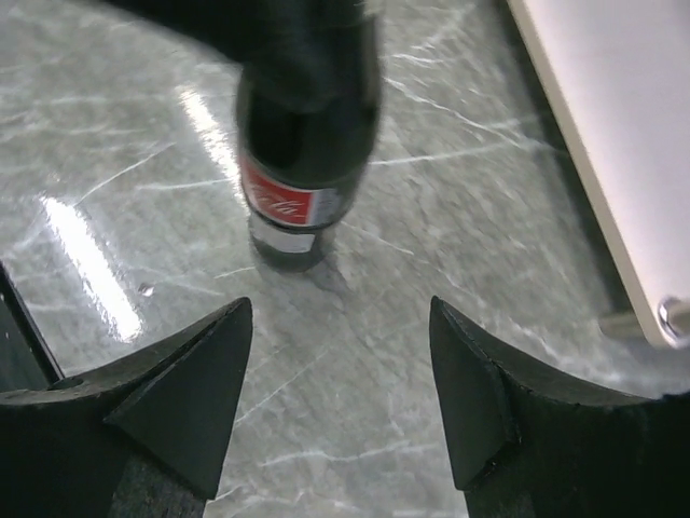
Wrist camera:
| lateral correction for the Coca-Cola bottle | left |
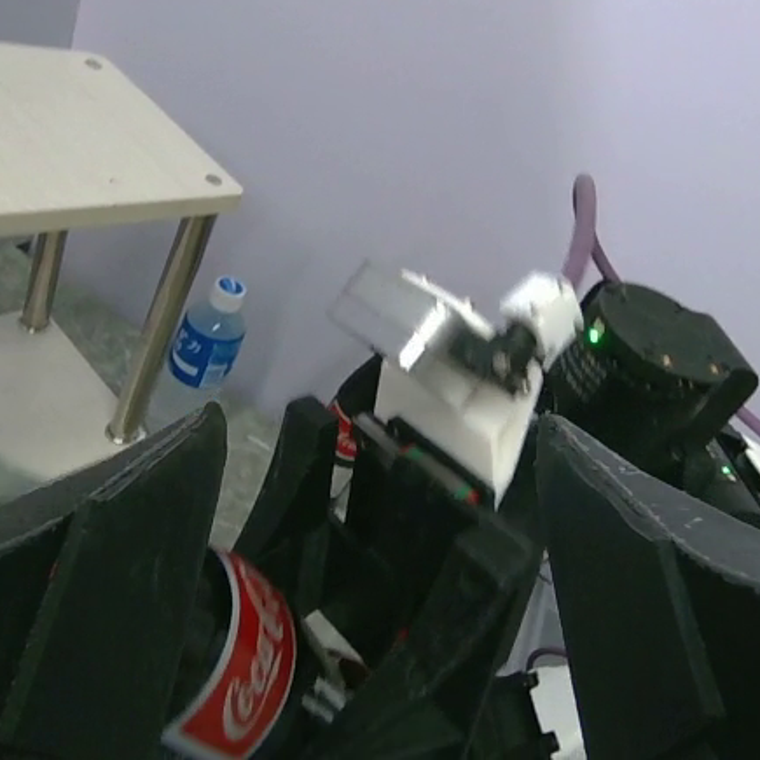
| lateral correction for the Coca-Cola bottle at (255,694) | left |
